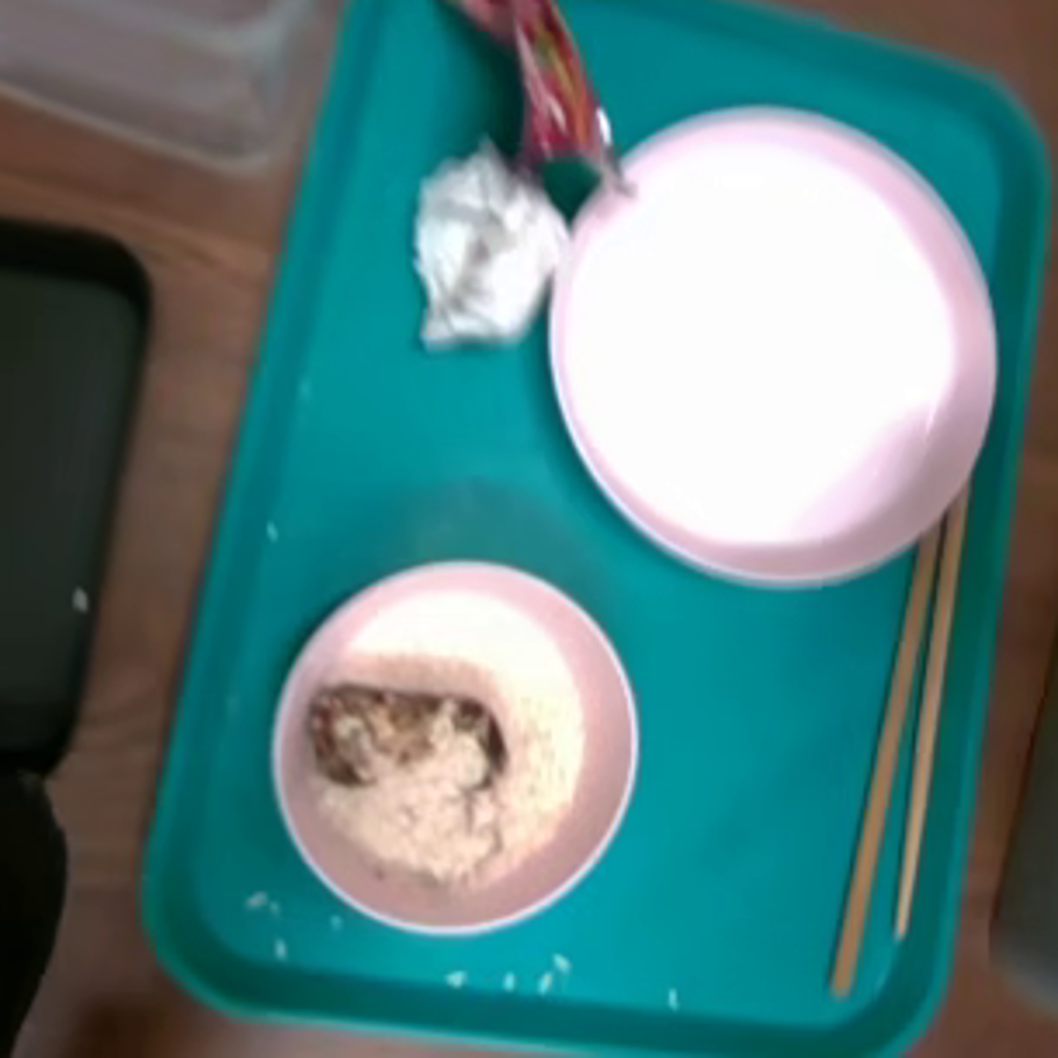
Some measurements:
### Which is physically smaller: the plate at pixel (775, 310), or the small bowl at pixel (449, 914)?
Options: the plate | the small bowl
the small bowl

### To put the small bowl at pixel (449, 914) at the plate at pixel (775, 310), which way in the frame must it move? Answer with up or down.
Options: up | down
up

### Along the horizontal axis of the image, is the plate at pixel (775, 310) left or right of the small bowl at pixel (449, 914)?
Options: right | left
right

